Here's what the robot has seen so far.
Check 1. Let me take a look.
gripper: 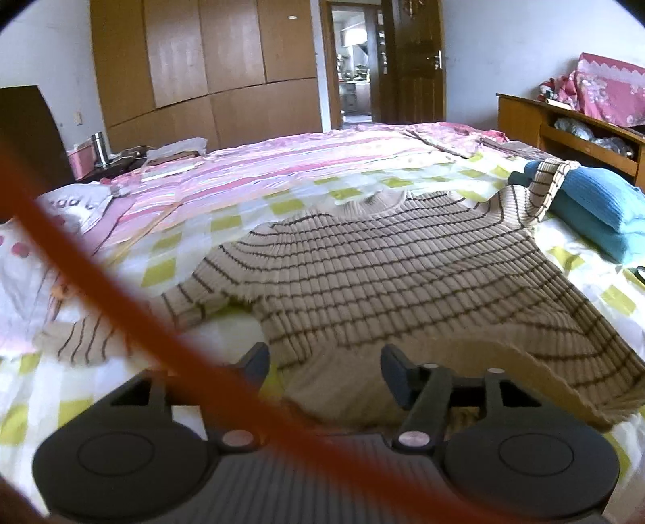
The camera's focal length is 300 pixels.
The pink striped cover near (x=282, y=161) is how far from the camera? roughly 82.1 centimetres
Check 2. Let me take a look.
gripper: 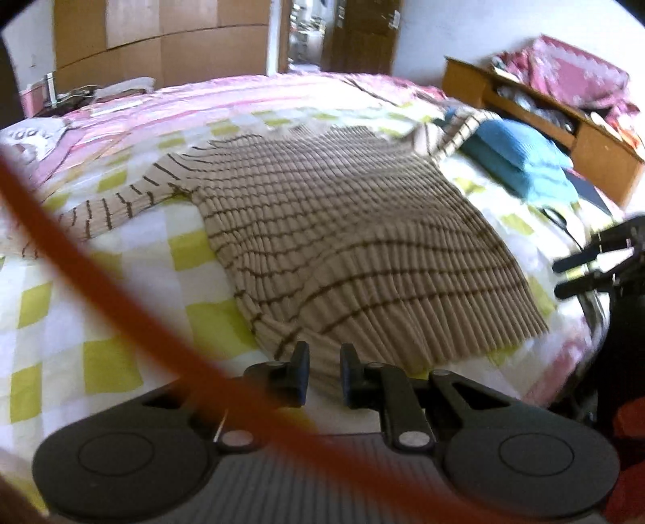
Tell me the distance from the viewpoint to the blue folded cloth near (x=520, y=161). roughly 41.1 centimetres
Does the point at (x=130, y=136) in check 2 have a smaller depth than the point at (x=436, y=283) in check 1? nope
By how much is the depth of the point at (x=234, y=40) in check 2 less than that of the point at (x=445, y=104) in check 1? 54.2 centimetres
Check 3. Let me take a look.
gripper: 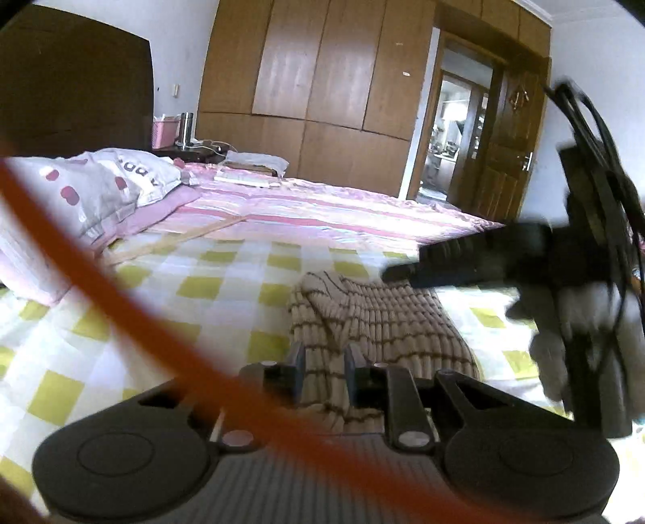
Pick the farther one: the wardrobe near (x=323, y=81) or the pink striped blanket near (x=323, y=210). the wardrobe
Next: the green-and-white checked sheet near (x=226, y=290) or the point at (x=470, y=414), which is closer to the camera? the point at (x=470, y=414)
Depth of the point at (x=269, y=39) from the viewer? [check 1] roughly 164.4 centimetres
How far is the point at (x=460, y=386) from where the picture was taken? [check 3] roughly 8.3 centimetres
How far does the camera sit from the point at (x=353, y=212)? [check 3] roughly 88.2 centimetres
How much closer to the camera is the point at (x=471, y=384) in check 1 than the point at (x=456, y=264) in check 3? 8.3 centimetres
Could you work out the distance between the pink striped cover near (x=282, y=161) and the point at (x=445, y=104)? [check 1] roughly 216.5 centimetres
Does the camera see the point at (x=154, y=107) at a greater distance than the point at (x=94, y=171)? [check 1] yep
